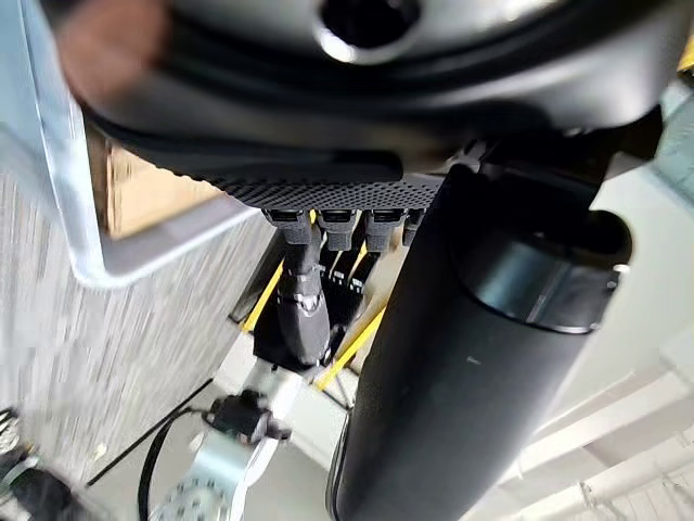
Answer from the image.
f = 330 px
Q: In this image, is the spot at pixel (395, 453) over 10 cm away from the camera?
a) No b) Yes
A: a
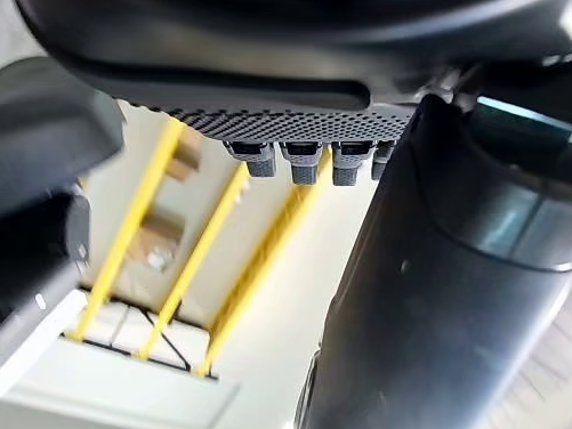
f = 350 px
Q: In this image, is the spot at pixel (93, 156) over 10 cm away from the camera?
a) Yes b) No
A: a
